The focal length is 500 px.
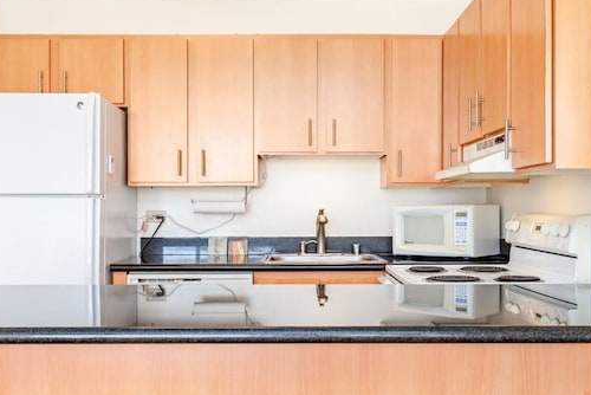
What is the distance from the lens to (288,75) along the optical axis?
2889mm

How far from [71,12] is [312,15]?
4.95 feet

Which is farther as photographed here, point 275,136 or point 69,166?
point 275,136

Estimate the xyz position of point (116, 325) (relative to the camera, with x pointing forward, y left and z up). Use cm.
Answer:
(99, 36, -26)

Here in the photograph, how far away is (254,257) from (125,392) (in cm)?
196

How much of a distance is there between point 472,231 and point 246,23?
184cm

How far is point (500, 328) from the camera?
3.25ft

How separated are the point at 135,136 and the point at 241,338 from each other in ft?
6.96

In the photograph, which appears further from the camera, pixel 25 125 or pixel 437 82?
pixel 437 82

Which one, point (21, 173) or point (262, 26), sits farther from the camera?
point (262, 26)

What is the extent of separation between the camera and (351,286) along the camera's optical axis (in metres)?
1.49

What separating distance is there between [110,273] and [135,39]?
1.34 m

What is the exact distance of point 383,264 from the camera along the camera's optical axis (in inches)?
106

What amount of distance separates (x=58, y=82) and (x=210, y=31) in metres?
0.96

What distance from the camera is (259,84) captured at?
2.88 m

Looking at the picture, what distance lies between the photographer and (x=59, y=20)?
307 centimetres

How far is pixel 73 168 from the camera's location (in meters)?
2.39

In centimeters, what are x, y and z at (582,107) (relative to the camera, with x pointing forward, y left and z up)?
(162, -91, 29)

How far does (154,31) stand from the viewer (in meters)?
3.10

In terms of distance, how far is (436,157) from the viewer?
9.57 feet

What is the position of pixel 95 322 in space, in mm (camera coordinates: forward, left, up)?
(1013, 416, -259)
